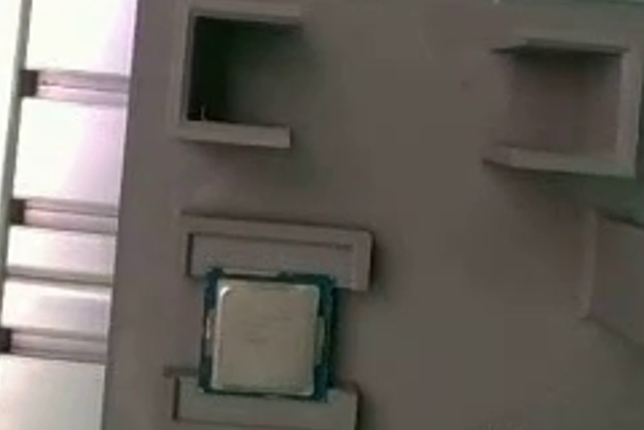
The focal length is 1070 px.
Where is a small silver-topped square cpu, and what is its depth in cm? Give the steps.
Position in the image: (266, 321)
Edges: (203, 330), (332, 339)
Apparent size = sqrt((332 - 203)^2 + (339 - 330)^2) = 129 px
Actual size ≈ 3.8 cm
Distance = focal length * actual size / apparent size = 1070 * 3.8 / 129 = 31.5 cm
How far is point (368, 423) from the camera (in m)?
0.32
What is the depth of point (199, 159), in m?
0.32
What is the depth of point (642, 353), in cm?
32.4
